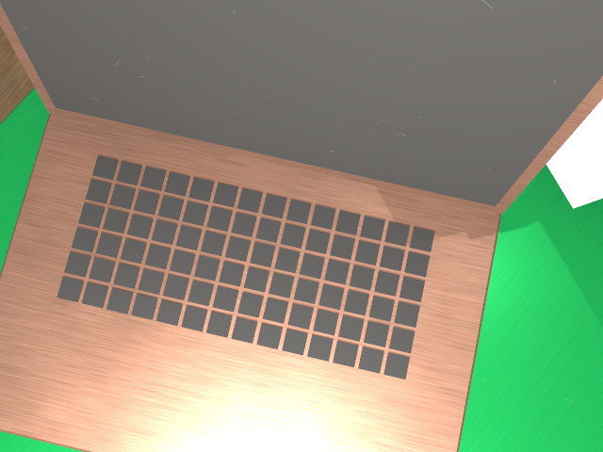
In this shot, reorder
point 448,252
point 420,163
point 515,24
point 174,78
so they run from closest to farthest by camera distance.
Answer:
point 515,24 < point 174,78 < point 420,163 < point 448,252

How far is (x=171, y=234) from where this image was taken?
0.41 metres

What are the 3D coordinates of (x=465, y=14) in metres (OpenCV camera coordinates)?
(0.079, -0.102, 0.266)

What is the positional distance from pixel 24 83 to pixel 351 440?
1.21 metres

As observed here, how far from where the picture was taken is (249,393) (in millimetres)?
398

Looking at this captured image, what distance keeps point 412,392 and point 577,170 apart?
200 mm

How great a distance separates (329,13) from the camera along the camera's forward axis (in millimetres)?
283

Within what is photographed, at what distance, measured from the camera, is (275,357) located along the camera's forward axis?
40.2 centimetres

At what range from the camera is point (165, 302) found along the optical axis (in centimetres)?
40.6

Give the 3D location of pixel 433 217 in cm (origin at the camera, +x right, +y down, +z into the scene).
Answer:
(10.0, -0.7, 41.6)

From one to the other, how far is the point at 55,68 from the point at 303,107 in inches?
6.83

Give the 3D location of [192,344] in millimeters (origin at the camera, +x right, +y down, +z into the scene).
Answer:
(-80, 87, 403)

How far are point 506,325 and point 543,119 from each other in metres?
0.17

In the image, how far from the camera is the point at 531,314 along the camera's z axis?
1.369ft

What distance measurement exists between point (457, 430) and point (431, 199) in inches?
6.67

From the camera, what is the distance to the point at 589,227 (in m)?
0.43

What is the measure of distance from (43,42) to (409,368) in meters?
0.33

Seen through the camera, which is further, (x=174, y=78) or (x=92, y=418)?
(x=92, y=418)

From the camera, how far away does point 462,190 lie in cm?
39.9

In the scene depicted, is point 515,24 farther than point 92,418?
No

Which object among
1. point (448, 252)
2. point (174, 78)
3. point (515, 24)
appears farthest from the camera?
point (448, 252)

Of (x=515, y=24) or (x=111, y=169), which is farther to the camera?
(x=111, y=169)

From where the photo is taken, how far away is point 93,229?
1.362 feet
